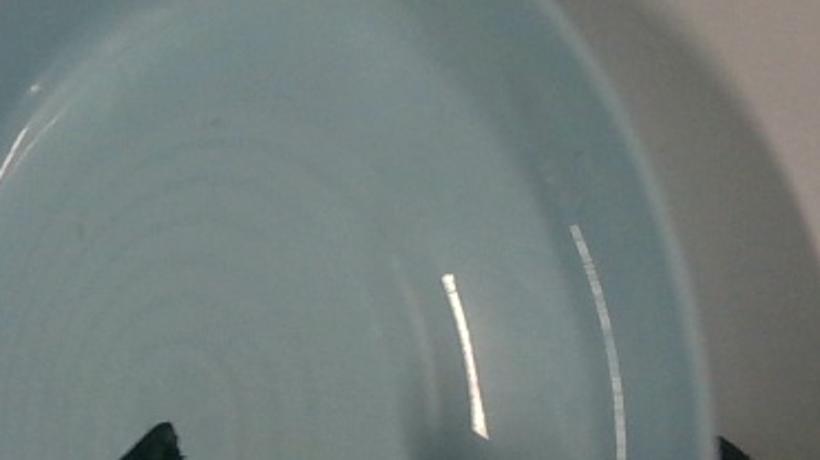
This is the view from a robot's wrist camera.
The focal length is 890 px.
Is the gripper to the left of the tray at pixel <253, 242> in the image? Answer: Nope.
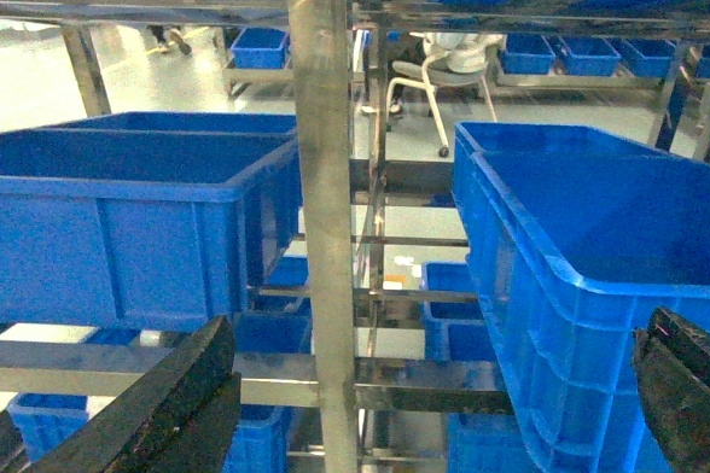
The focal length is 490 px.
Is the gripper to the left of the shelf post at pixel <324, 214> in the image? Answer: Nope.
